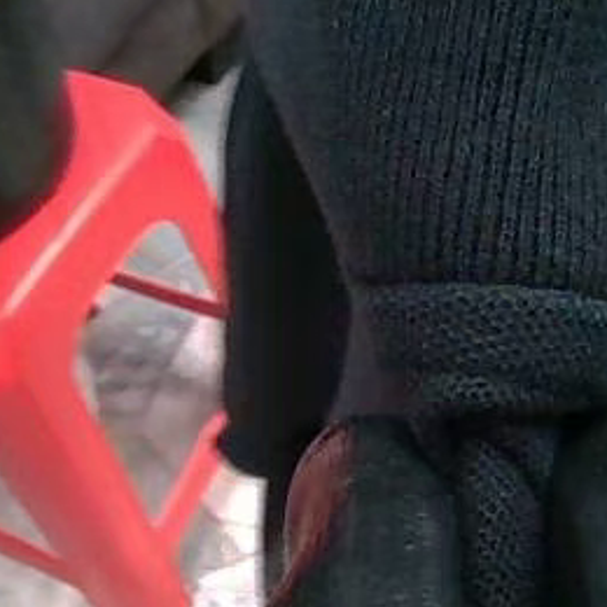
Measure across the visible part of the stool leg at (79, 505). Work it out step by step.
Physical size ≈ 7.7 cm
Endpoints: (42, 532), (124, 474)
Size in pixels = sqrt((124 - 42)^2 + (532 - 474)^2) = 100 px
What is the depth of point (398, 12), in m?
0.08
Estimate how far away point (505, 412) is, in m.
0.08
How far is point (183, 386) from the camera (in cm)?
104.1
